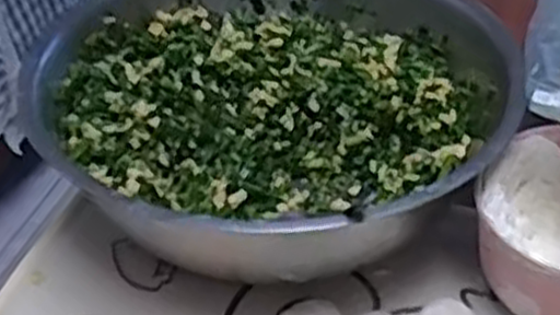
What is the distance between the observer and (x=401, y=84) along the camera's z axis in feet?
1.991

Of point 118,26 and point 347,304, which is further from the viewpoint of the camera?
point 118,26

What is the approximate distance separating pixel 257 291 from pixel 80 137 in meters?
0.153

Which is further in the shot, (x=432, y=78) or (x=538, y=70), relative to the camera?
(x=432, y=78)

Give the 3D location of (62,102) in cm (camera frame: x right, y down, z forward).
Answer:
(-14.1, -3.6, 57.5)

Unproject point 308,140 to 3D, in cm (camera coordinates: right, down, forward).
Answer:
(2.0, -1.2, 60.8)

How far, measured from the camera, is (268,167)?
0.602 metres

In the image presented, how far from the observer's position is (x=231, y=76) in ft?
2.037

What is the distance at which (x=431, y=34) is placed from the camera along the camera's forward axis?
0.632 meters

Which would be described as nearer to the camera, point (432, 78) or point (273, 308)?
point (273, 308)

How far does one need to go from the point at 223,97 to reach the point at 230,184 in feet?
0.229

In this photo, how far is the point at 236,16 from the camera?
0.674 m

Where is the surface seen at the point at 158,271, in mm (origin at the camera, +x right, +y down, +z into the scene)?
(-76, 71, 541)

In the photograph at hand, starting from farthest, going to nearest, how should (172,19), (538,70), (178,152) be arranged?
(172,19)
(178,152)
(538,70)

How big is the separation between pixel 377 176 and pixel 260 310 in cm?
13.2

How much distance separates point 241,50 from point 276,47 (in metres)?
0.026

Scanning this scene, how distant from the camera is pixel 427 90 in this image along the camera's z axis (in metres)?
0.602

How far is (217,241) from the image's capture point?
500mm

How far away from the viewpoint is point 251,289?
0.531m

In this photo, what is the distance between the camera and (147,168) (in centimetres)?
56.2

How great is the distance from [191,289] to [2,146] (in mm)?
758

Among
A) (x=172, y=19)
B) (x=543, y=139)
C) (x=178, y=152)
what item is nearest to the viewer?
(x=543, y=139)

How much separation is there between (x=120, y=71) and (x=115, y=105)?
3.2cm
